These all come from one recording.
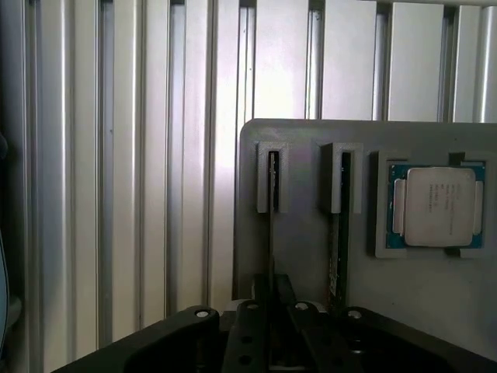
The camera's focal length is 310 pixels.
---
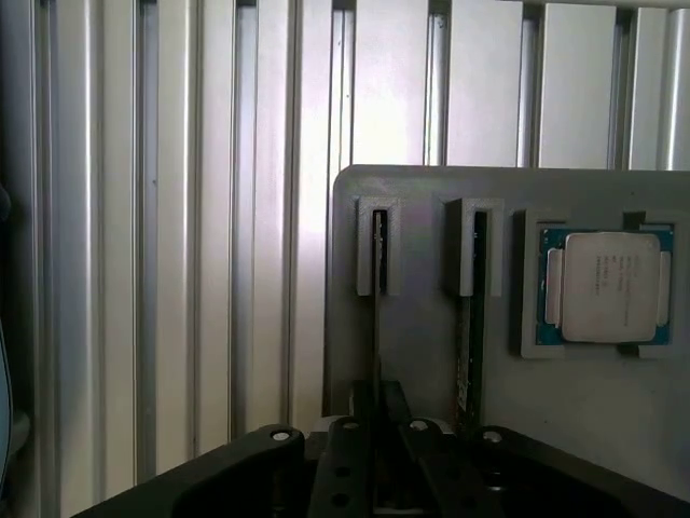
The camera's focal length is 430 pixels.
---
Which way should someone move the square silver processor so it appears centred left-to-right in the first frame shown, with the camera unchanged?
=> Left.
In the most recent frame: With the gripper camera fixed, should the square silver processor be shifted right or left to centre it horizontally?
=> Left.
